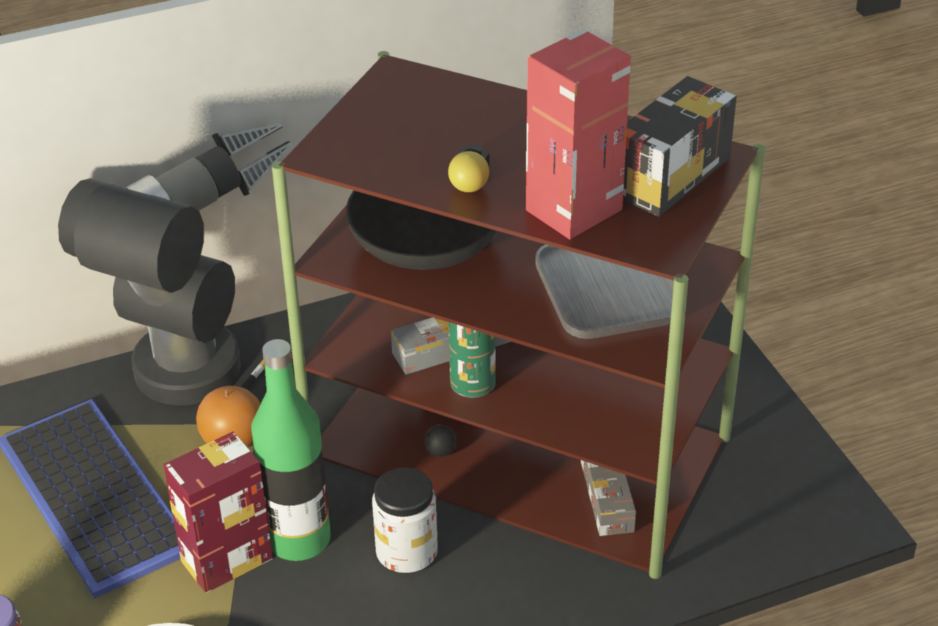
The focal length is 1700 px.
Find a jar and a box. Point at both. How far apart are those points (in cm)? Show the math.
Jar: pixel (404, 520), depth ≈ 191.8 cm
Box: pixel (676, 144), depth ≈ 171.9 cm
Difference in the image plane ≈ 49.4 cm
Depth difference = 191.8 − 171.9 = 19.9 cm
Total distance = √(difference in the image plane² + depth difference²) = √(49.4² + 19.9²) = 53.3 cm
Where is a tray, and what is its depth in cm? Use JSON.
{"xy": [602, 294], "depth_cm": 188.8}
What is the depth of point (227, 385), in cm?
221.2
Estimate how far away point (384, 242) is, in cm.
196.1
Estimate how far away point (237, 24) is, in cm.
223.3
